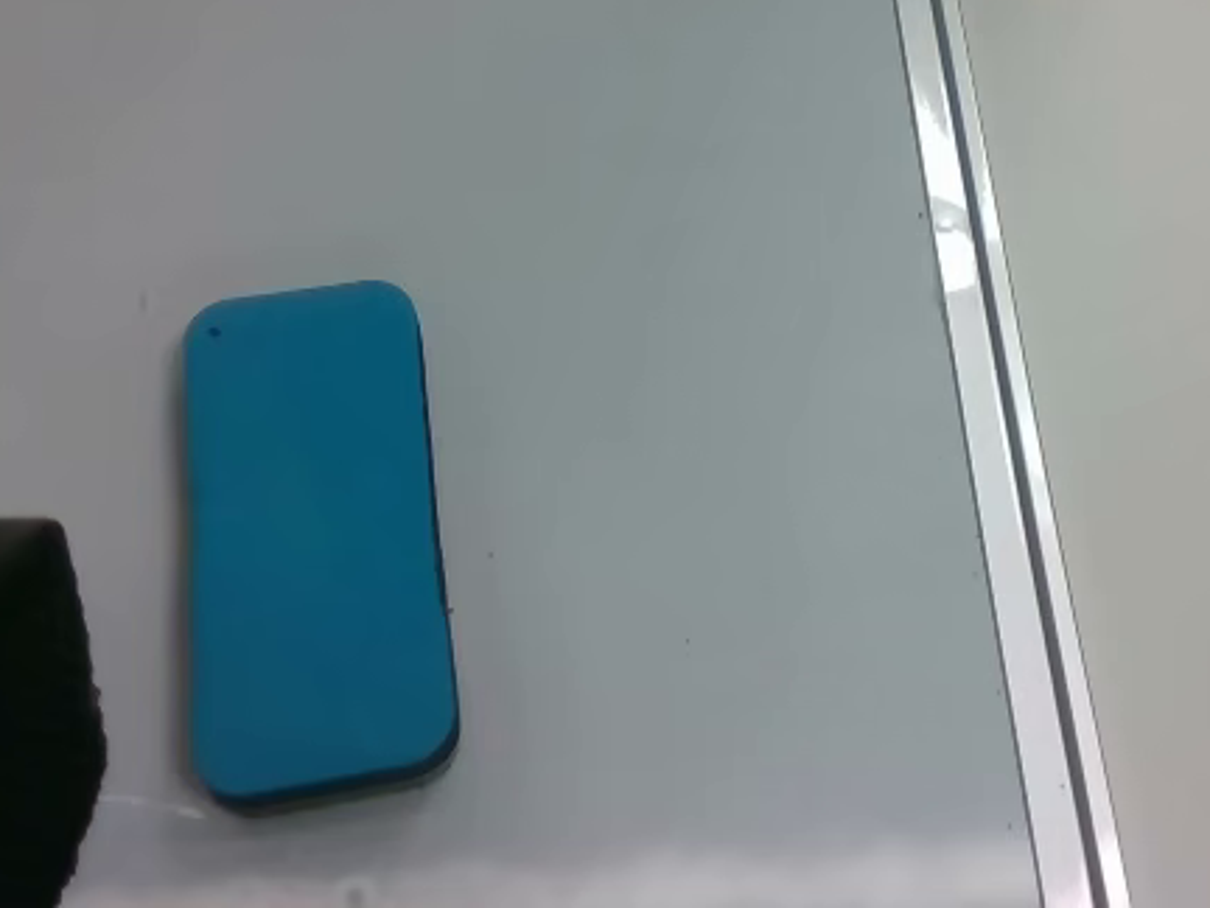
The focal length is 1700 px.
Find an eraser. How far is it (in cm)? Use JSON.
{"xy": [317, 539], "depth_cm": 38.2}
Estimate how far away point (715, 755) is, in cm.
38.0
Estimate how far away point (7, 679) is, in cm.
10.6
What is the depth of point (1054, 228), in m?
0.480
